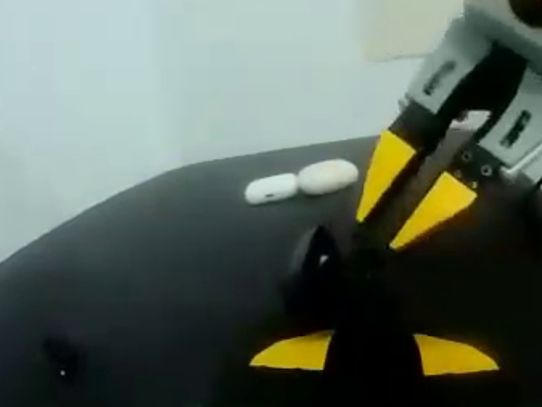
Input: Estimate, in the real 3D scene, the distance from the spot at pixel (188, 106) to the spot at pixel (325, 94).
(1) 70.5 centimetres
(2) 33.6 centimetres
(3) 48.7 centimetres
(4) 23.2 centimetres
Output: (2) 33.6 centimetres
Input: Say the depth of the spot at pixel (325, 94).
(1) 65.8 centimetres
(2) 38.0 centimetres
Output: (1) 65.8 centimetres
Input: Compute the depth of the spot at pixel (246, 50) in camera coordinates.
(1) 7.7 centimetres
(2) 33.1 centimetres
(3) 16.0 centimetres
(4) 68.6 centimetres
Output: (4) 68.6 centimetres
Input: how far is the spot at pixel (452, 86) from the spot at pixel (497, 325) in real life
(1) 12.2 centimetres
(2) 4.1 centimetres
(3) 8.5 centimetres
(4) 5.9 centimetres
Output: (1) 12.2 centimetres
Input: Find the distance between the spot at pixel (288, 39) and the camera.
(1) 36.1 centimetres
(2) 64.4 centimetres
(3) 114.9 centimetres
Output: (2) 64.4 centimetres
